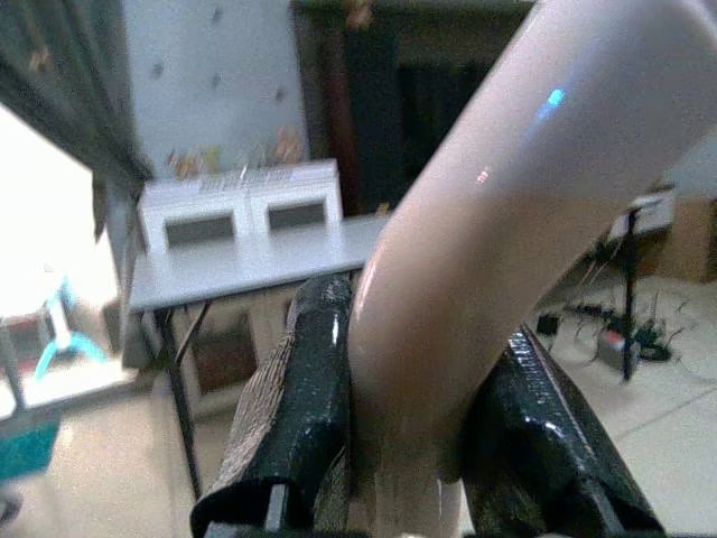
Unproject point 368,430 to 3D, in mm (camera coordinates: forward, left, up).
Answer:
(66, -2, -25)

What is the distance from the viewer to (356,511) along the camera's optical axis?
0.074 meters

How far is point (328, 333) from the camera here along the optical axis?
0.220 feet

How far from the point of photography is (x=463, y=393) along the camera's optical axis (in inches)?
2.49

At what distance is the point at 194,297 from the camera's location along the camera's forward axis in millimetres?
927

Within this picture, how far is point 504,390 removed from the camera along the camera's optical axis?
0.059m

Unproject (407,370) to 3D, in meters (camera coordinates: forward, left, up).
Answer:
(0.061, -0.007, -0.015)

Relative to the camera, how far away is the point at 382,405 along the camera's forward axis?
0.064 meters

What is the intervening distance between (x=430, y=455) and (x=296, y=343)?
0.086 feet

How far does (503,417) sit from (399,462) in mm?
20

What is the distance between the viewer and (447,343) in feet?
0.192

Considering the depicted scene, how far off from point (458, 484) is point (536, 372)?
26 mm

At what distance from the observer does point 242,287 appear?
3.095 ft

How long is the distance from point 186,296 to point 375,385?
936mm

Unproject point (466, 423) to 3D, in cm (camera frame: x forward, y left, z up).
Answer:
(6.7, -1.6, -2.4)

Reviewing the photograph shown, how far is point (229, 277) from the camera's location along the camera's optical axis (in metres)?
0.993
